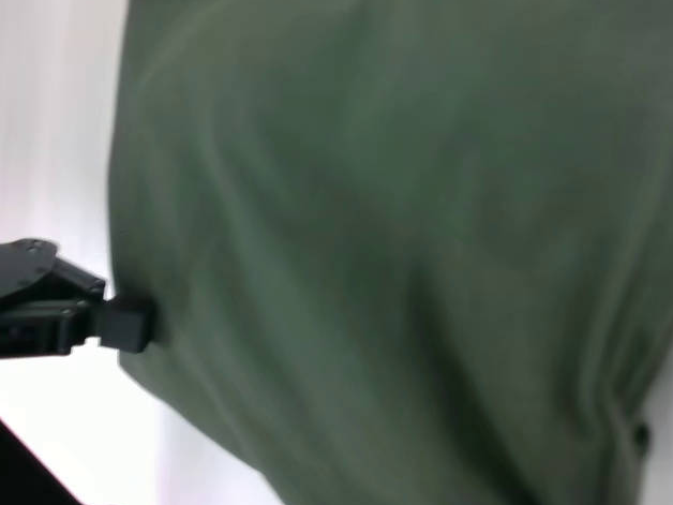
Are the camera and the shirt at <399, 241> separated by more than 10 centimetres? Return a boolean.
True

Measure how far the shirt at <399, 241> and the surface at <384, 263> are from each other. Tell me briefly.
Somewhere around 1.0 centimetres.

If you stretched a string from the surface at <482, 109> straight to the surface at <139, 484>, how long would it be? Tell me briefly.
Somewhere around 30.5 centimetres.

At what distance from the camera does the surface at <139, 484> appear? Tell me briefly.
I'd estimate 39.2 centimetres.

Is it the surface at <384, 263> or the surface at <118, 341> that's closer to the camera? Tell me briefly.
The surface at <384, 263> is closer.

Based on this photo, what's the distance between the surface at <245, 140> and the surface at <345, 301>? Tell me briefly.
I'd say 8.6 centimetres.

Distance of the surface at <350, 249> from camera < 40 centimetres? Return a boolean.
True

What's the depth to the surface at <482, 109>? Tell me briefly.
Around 21.7 centimetres.

